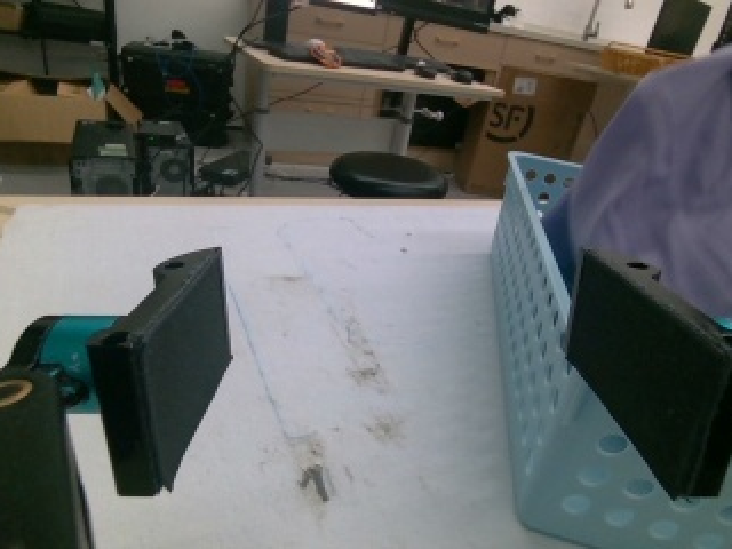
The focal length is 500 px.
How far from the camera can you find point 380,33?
7.635ft

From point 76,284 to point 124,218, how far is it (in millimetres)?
99

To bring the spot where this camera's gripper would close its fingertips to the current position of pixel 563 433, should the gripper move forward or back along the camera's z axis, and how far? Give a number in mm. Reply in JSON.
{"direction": "forward", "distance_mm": 51}

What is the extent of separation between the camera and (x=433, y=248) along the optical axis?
410 mm

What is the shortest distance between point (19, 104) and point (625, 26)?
10.829 feet

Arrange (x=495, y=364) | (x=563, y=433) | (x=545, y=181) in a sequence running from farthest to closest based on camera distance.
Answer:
(x=545, y=181), (x=495, y=364), (x=563, y=433)

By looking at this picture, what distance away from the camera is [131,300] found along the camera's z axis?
27.9 centimetres

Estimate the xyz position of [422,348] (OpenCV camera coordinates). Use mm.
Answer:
(32, 42, 285)

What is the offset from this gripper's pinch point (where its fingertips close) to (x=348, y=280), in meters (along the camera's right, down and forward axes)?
(-0.019, -0.003, 0.227)

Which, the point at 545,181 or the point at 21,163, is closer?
the point at 545,181

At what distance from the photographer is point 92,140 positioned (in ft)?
4.62

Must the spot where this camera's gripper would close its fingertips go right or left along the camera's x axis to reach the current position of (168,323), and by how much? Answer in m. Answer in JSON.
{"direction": "left", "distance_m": 0.036}

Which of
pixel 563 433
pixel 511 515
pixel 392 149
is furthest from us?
pixel 392 149

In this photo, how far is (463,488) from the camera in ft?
0.67

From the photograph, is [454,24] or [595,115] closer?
[454,24]

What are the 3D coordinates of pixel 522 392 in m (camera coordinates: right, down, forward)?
(0.070, 0.053, 0.224)

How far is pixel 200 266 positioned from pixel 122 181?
56.90 inches

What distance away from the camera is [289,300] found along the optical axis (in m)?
0.31

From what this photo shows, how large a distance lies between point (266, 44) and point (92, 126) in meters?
0.60

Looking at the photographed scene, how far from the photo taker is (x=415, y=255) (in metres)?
0.39

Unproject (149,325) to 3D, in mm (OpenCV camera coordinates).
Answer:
(-30, 7, 68)

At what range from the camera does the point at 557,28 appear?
307.1 cm

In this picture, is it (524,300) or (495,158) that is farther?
(495,158)

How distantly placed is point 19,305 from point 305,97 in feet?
6.32

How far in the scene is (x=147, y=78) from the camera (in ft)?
8.01

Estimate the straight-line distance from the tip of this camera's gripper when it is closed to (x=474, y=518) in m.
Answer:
0.12

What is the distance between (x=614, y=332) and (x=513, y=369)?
162mm
